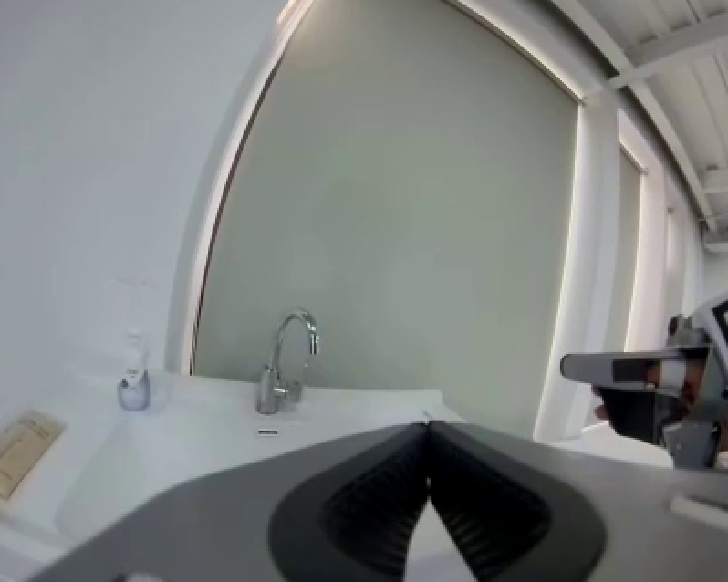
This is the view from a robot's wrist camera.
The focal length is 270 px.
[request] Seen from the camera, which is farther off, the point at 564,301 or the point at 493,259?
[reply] the point at 564,301
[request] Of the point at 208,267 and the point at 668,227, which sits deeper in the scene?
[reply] the point at 668,227
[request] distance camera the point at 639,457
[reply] 841 millimetres
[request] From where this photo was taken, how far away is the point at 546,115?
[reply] 1105 millimetres
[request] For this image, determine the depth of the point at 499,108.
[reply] 1006 millimetres
